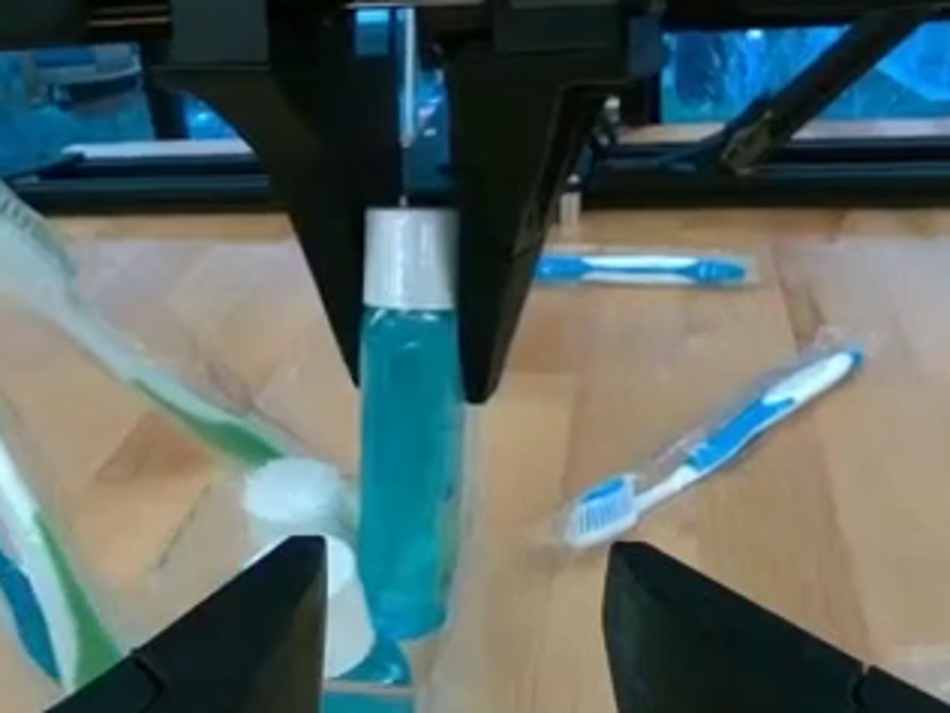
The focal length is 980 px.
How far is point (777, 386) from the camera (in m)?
0.40
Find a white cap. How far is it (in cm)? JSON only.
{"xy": [407, 233], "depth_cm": 19.2}
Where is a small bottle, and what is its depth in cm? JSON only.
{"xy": [413, 374], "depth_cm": 19.7}
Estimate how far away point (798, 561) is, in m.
0.31
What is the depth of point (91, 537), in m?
0.37
